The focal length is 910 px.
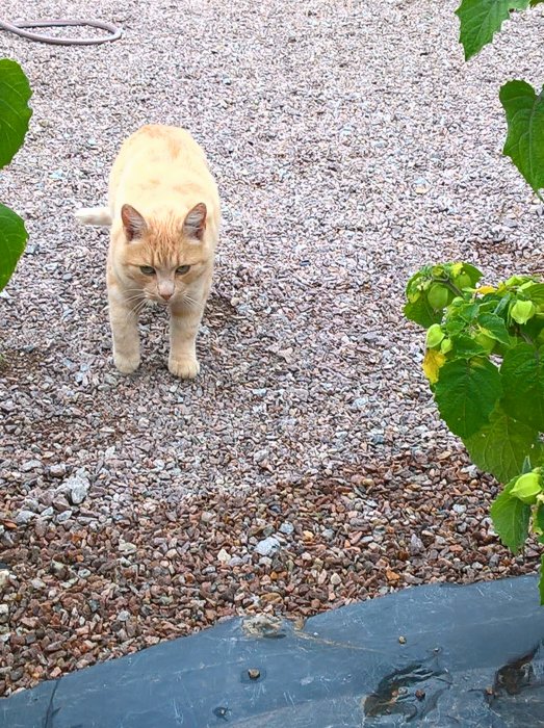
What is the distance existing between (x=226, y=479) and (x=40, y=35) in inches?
181

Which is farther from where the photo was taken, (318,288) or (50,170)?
(50,170)

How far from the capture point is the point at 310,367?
341 centimetres

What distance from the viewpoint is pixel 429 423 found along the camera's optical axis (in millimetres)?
3104

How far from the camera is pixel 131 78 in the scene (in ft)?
19.5

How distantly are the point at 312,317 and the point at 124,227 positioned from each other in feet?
3.18

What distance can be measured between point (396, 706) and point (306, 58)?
206 inches

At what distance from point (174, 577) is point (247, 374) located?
1.04m

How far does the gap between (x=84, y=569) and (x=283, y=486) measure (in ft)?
2.21

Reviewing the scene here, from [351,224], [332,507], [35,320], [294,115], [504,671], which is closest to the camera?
[504,671]

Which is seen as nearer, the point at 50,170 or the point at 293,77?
the point at 50,170

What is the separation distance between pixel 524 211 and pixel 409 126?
1.19 meters

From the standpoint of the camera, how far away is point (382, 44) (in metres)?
6.43

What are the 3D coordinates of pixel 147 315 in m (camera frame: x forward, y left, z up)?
(3.69, 0.51, 0.20)

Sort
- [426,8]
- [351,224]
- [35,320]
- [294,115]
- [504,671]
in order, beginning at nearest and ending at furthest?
1. [504,671]
2. [35,320]
3. [351,224]
4. [294,115]
5. [426,8]

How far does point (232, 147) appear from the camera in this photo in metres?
5.12

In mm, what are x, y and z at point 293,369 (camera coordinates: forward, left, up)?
(3404, -82, -21)

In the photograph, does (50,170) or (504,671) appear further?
(50,170)

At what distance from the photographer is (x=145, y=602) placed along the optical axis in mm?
2430

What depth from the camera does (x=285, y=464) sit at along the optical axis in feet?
9.69

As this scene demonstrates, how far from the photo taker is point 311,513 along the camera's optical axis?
108 inches

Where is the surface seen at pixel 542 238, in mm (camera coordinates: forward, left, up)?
(4172, -1240, 575)

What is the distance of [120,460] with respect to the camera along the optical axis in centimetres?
293
